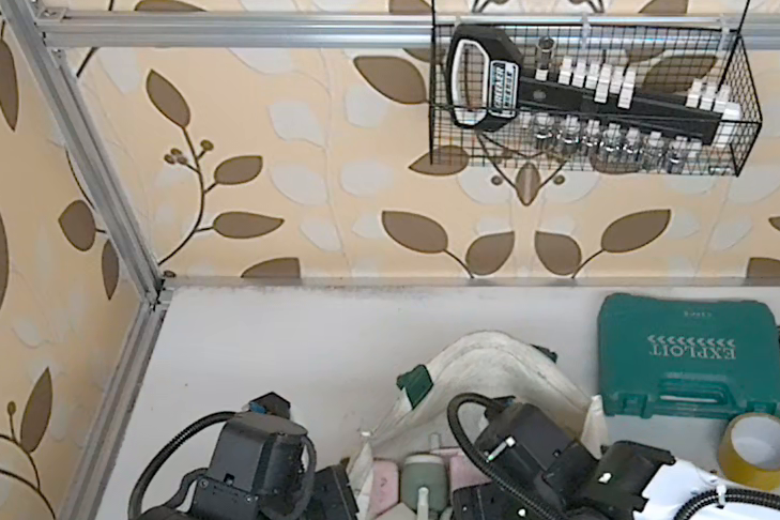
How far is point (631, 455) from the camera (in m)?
0.625
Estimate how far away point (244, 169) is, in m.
1.099
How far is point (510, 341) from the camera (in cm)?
83.9
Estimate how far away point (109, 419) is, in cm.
112.1
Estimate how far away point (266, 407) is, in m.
0.695
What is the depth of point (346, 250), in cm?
121.6
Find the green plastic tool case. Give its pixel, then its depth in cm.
(661, 357), 106.7 cm
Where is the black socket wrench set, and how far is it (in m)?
(572, 109), 0.866 m
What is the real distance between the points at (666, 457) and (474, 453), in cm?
15.7
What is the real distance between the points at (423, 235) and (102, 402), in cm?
52.8
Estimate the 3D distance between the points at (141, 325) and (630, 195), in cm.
77.6
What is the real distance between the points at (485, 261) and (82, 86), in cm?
59.5
